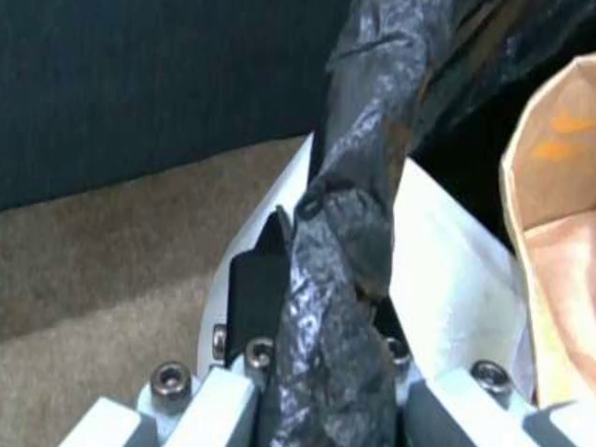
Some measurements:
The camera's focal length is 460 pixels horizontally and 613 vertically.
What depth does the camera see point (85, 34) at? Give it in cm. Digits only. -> 18.4
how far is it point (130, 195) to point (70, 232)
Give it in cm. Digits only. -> 6.5
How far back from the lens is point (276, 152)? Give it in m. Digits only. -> 0.551
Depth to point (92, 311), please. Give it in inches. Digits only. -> 16.1
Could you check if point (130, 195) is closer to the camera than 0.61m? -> Yep
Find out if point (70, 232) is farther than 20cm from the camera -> Yep
